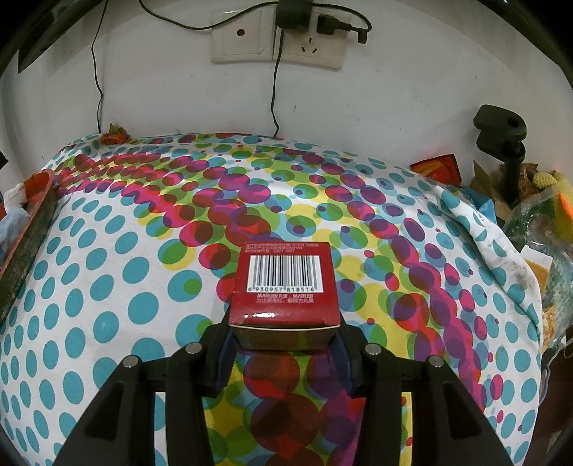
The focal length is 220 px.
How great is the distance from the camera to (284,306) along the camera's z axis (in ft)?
0.279

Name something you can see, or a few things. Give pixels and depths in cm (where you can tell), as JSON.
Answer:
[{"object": "tablecloth", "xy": [107, 286], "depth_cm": 12.6}, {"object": "black clamp stand", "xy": [501, 143]}, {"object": "red box", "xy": [286, 283], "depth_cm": 9.2}]

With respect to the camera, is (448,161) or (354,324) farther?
(448,161)

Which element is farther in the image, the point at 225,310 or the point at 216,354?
the point at 225,310

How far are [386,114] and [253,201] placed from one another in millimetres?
216

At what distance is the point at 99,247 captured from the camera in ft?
0.487

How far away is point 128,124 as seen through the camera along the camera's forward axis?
28.9 cm

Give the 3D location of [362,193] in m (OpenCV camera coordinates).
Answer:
(0.085, -0.058, 0.219)

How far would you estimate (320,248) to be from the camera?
0.103 m

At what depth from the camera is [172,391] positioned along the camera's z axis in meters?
0.051

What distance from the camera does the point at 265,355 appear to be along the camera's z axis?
0.113m

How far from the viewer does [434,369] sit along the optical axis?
5.7 cm

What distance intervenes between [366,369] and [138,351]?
125 millimetres

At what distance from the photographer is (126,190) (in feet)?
0.657

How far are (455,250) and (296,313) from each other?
19.9cm

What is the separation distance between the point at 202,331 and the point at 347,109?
11.53 inches

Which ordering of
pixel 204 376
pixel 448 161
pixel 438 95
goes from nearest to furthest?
pixel 204 376 → pixel 438 95 → pixel 448 161

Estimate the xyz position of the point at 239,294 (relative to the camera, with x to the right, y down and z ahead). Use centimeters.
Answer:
(-1.8, 1.9, 8.9)
